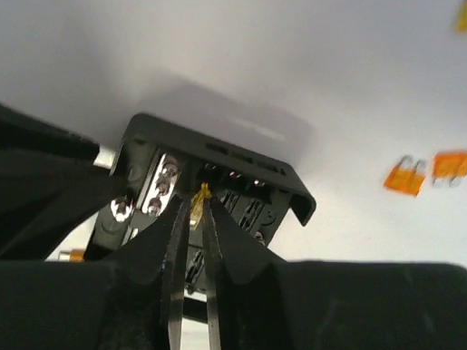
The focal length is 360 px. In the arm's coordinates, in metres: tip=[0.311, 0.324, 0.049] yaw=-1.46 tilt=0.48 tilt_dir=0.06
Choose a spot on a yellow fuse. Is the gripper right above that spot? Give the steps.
Yellow fuse: pixel (196, 207)
Going straight down, the gripper lands at: (188, 193)
Gap right in the picture ≈ 0.002 m
Gap up in the picture ≈ -0.005 m
Picture right, in the arm's axes = (cos(yaw), sin(yaw)) = (cos(-1.46), sin(-1.46)) = (0.111, -0.994)
Picture up, in the arm's axes = (-sin(yaw), cos(yaw)) = (0.994, 0.111)
Move = gap right * picture right + gap up * picture up = 0.002 * (0.111, -0.994) + (-0.005) * (0.994, 0.111) = (-0.005, -0.003) m
Goal = tip + move = (0.311, 0.324) + (-0.005, -0.003) = (0.306, 0.321) m
Length of the move = sqrt((-0.005)^2 + (-0.003)^2) = 0.006 m
Lined up (within 0.02 m)? 0.006 < 0.02, so yes
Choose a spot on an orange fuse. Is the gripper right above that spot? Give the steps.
Orange fuse: pixel (405, 178)
Going straight down, the gripper lands at: (188, 193)
Gap right in the picture ≈ 0.114 m
Gap up in the picture ≈ -0.008 m (measured in the arm's xy plane; from this camera angle, the point appears above the landing spot)
Picture right, in the arm's axes = (cos(yaw), sin(yaw)) = (cos(-1.46), sin(-1.46)) = (0.111, -0.994)
Picture up, in the arm's axes = (-sin(yaw), cos(yaw)) = (0.994, 0.111)
Move = gap right * picture right + gap up * picture up = 0.114 * (0.111, -0.994) + (-0.008) * (0.994, 0.111) = (0.005, -0.114) m
Goal = tip + move = (0.311, 0.324) + (0.005, -0.114) = (0.316, 0.210) m
Length of the move = sqrt(0.005^2 + (-0.114)^2) = 0.114 m
Lined up (within 0.02 m)? 0.114 >= 0.02, so no
